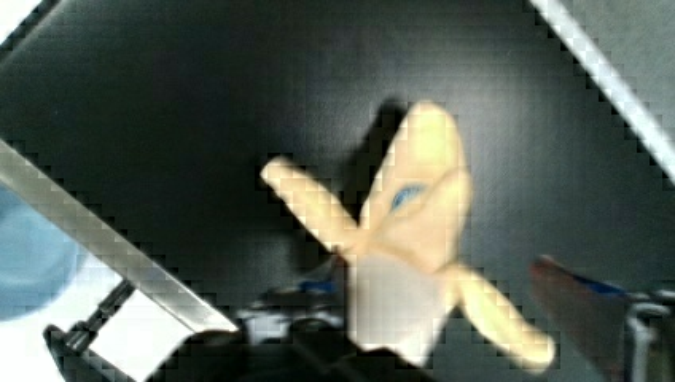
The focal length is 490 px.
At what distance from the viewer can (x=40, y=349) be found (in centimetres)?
45.2

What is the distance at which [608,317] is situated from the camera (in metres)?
0.127

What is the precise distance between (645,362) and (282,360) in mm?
83

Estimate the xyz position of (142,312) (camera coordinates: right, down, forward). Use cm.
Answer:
(-18.1, 11.3, 44.0)

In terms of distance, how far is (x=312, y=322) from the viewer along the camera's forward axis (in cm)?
10.9

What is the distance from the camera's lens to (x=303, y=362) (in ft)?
0.323

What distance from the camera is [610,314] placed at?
0.127m

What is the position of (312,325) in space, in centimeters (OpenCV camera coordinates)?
(-0.7, 3.1, 10.9)

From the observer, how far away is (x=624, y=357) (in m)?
0.120

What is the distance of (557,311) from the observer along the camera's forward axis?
0.512 feet

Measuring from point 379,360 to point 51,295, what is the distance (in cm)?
45.9

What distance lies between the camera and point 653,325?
114mm

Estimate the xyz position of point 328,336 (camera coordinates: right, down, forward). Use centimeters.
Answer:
(-0.4, 3.2, 10.5)

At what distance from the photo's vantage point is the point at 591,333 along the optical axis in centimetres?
13.6
